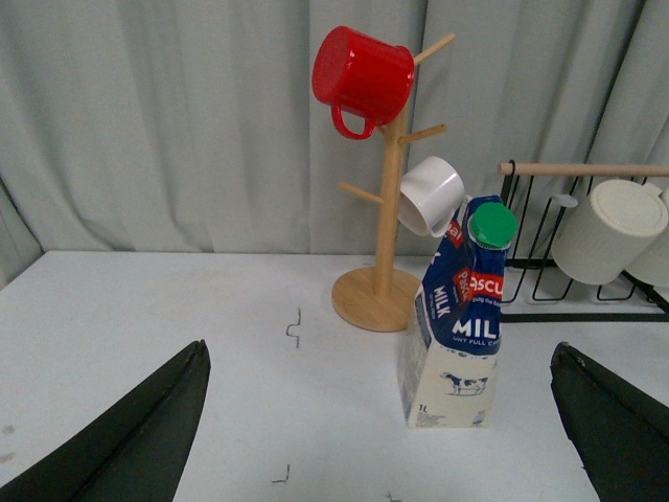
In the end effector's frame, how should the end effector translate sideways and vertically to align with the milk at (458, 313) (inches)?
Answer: right by 3.2, down by 4.6
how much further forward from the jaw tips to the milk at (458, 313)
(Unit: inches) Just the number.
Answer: 6.4
